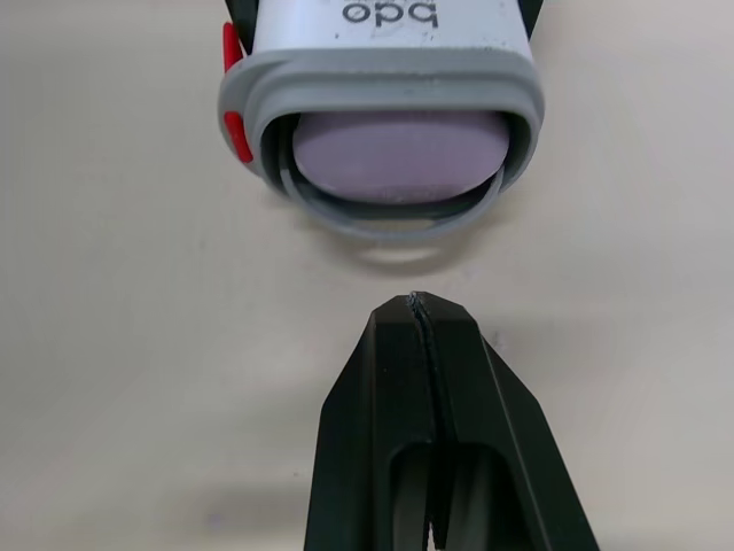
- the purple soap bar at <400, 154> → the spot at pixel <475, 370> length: 42 mm
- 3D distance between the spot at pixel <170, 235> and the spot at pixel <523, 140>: 88 mm
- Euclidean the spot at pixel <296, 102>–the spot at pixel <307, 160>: 12 mm
